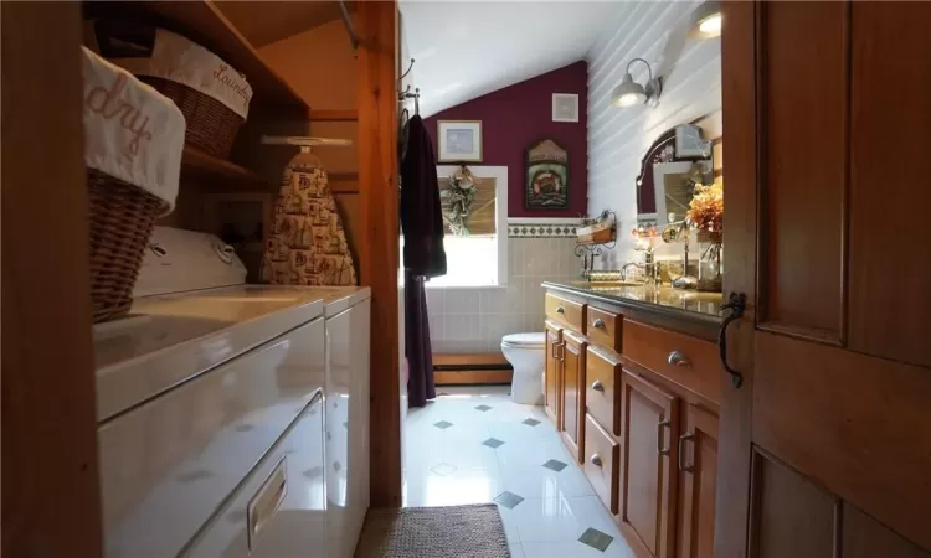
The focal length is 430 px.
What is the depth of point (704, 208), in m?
1.607
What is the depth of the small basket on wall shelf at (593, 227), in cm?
316.4
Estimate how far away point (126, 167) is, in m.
0.624
